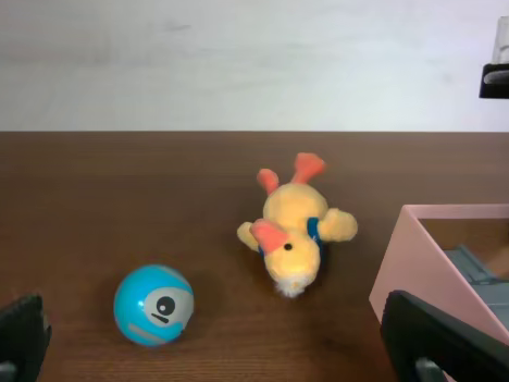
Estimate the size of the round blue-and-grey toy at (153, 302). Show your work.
Actual size ~ 5.6 cm
Edges: (153, 265), (153, 345)
Size in pixels = 345 - 265 = 80 px
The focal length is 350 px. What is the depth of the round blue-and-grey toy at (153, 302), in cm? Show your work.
Distance = focal length * actual size / size in pixels = 350 * 5.6 / 80 = 24.5 cm
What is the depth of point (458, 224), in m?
0.266
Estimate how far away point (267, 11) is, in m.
0.533
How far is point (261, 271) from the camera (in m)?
0.343
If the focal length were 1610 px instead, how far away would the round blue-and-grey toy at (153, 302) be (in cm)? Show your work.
Distance = focal length * actual size / size in pixels = 1610 * 5.6 / 80 = 112.7 cm
